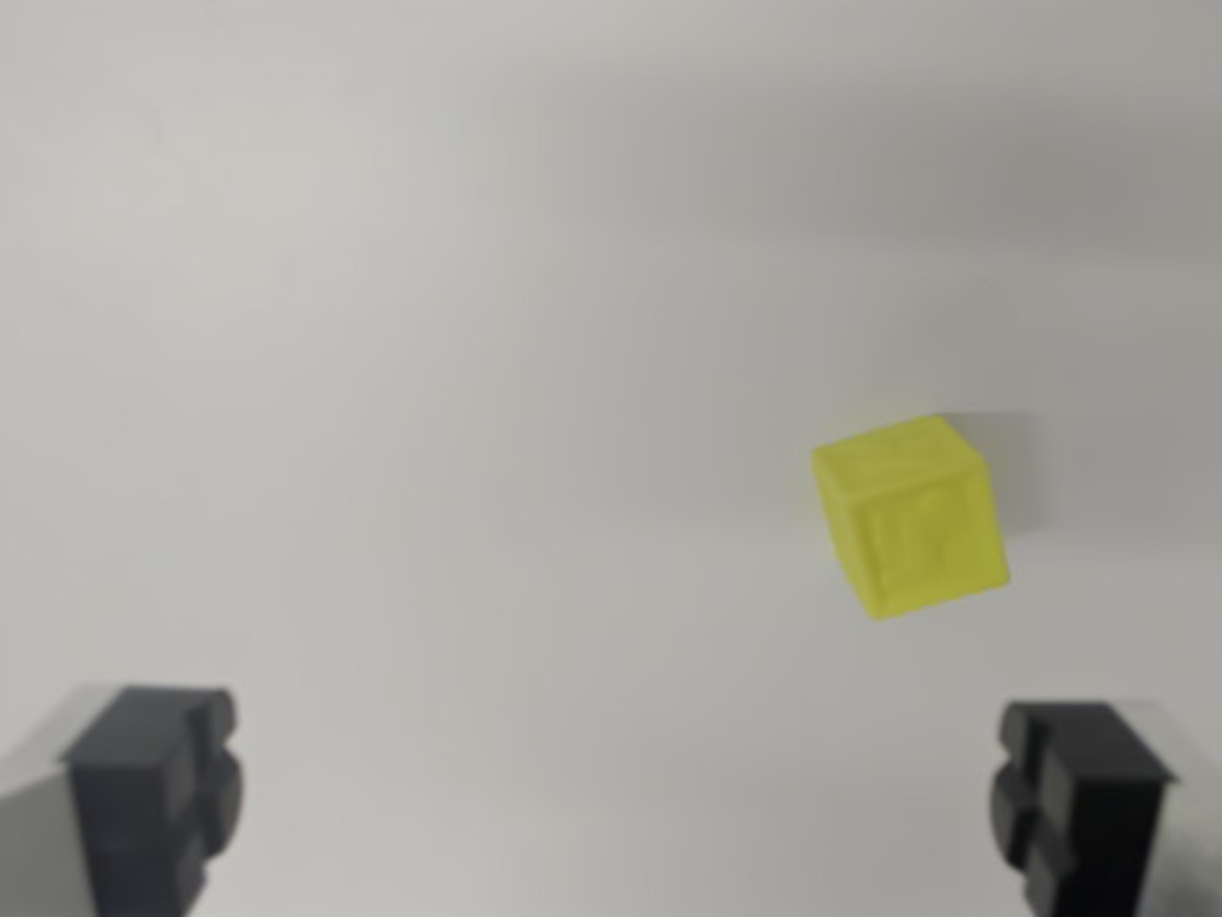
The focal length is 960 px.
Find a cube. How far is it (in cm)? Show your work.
Pixel: (911, 516)
Endpoints: (888, 427), (936, 602)
Apparent size = √((936 - 888)² + (602 - 427)²) = 181 px
Real size ≈ 7.2 cm
Distance from the camera = focal length · real size / apparent size = 960 · 7.2 / 181 = 38.2 cm
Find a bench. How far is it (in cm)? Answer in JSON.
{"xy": [419, 344], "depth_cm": 39.2}
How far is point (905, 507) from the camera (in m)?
0.367
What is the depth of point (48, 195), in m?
0.374
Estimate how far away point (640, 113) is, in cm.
36.4
